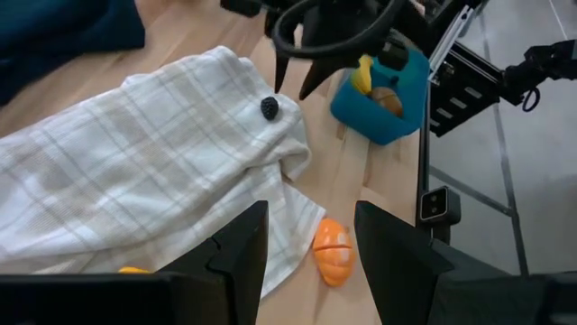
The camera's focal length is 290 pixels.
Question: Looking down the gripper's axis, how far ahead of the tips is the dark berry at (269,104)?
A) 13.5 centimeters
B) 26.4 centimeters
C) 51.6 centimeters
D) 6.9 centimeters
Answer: B)

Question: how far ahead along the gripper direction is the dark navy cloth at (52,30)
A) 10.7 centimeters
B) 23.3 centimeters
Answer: B)

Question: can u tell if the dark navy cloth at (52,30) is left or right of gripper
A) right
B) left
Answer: B)

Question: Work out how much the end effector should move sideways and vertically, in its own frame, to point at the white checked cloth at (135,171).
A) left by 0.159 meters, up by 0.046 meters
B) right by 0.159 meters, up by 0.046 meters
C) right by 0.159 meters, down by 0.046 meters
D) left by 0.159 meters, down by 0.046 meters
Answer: D)

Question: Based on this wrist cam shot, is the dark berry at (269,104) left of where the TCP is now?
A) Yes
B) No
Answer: A)

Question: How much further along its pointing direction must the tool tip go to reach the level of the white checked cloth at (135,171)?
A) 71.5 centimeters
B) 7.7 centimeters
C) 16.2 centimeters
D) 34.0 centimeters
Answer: C)

